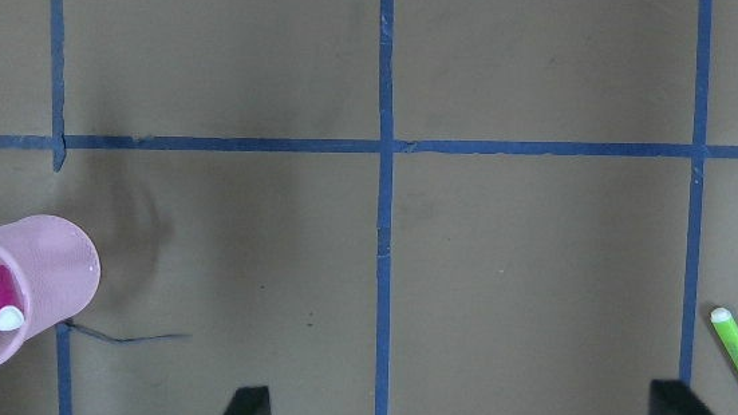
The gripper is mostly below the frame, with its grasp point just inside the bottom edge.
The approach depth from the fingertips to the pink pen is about 7.8 inches.
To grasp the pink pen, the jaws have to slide left.
